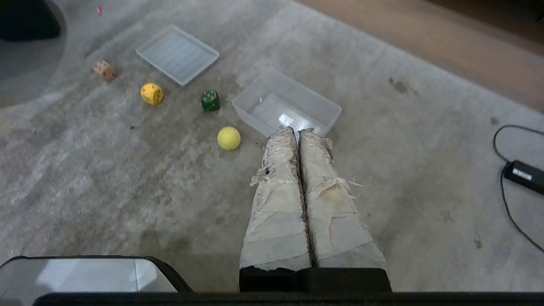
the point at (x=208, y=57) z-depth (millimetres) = 980
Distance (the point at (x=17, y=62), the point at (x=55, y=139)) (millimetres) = 435
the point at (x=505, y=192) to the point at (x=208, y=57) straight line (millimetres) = 984
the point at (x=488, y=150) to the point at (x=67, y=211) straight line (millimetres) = 1167
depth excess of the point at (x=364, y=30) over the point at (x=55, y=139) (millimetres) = 172
